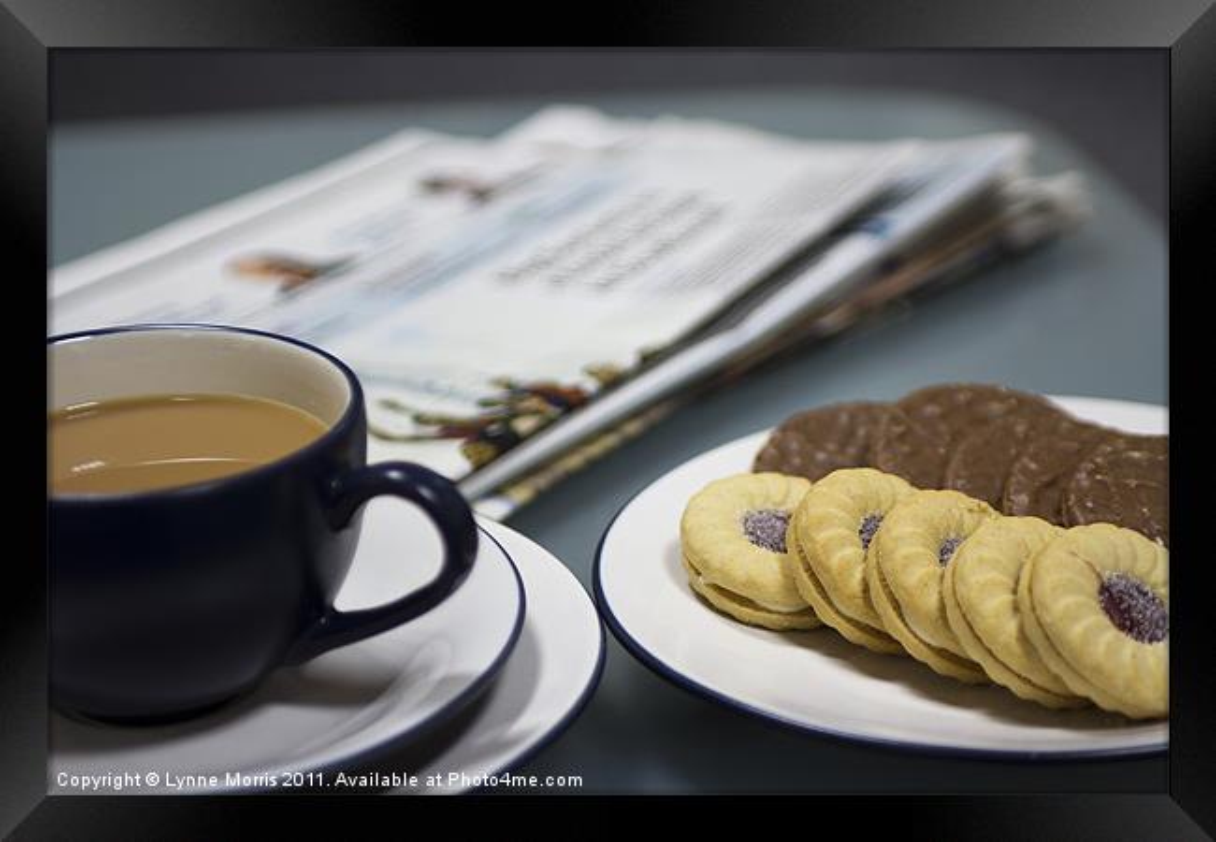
The extra depth of the folded newspaper @ x=575, y=272 over the white plate @ x=825, y=657 is 27.8 cm.
The camera is separated from the jam filled biscuit @ x=1102, y=616 by 56.8 cm.
Of the plate of biscuits @ x=915, y=575 and the chocolate covered biscuit @ x=943, y=427, nearest the camera position is the plate of biscuits.
The cup of tea sits 53.4 cm from the camera.
The depth of the point at x=938, y=253 is 89.6 cm.
From the lens, the point at x=1074, y=360 is about 81.7 cm away.
The estimated distance from the chocolate covered biscuit @ x=943, y=427 to the plate of biscuits @ x=915, y=575 is 12.6 cm.
The jam filled biscuit @ x=1102, y=616 lies at a distance from the folded newspaper @ x=575, y=272 of about 36.4 cm.
